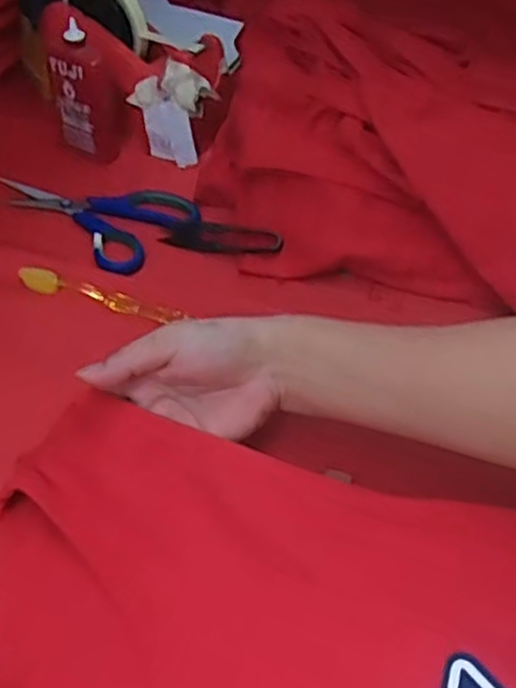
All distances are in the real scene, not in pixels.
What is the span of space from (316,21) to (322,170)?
0.475 feet

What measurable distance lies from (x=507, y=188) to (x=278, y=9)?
259mm

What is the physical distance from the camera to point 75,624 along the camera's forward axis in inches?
15.86

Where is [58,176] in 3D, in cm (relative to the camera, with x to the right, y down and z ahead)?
(-17.7, -14.8, 67.3)

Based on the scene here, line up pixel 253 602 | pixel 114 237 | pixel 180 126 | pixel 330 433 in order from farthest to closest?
pixel 180 126, pixel 114 237, pixel 330 433, pixel 253 602

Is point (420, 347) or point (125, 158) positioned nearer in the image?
point (420, 347)

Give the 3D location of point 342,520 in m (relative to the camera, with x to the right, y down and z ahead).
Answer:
(0.047, 0.099, 0.429)

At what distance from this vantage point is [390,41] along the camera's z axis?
2.111 ft

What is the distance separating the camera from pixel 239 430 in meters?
0.453

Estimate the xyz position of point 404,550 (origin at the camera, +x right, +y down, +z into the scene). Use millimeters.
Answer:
(81, 114, 422)

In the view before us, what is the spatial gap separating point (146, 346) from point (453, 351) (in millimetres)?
171

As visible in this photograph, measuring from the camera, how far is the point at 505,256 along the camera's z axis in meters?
0.566

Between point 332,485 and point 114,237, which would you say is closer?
point 332,485

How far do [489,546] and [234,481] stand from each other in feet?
0.480

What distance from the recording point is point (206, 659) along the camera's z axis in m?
0.394

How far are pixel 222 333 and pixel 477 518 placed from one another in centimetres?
17.8

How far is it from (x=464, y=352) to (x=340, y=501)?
109mm

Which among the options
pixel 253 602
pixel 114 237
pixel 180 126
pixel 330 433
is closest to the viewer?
pixel 253 602

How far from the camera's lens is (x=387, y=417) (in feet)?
1.401

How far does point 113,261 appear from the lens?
58.7 cm

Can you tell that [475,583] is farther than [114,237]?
No

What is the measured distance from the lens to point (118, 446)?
0.446 metres

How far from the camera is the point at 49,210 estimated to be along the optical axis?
2.066ft
